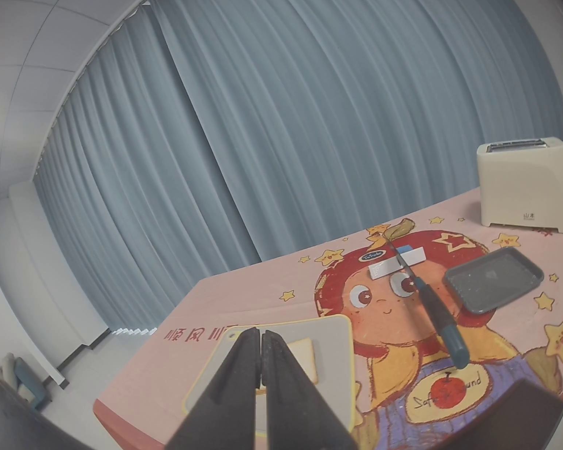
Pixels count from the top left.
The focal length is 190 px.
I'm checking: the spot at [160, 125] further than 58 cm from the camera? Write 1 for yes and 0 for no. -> 1
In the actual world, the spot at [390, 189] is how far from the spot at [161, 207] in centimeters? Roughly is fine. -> 152
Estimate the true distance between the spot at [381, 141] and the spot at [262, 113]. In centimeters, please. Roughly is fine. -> 66
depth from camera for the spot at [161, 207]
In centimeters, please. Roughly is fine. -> 125
